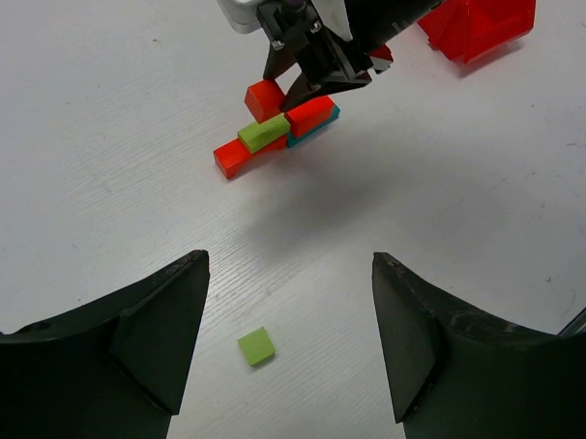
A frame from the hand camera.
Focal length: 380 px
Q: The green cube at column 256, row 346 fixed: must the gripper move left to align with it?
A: yes
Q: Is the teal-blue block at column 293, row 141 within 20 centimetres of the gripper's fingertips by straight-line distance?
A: no
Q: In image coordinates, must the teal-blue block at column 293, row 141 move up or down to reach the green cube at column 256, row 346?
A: down
